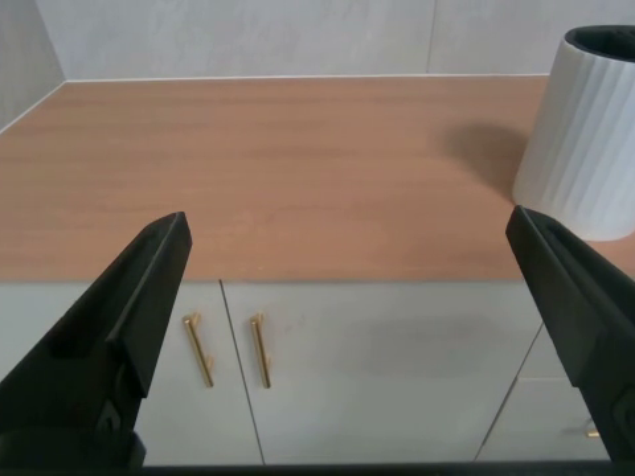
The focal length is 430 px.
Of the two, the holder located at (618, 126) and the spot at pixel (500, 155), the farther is the spot at pixel (500, 155).
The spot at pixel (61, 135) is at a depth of seventy-three centimetres.
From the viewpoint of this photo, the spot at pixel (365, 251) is forty-eight centimetres away.
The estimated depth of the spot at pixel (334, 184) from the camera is sixty centimetres.
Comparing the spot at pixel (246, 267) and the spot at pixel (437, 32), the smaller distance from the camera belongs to the spot at pixel (246, 267).
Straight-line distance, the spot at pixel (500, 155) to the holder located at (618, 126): twenty-five centimetres.
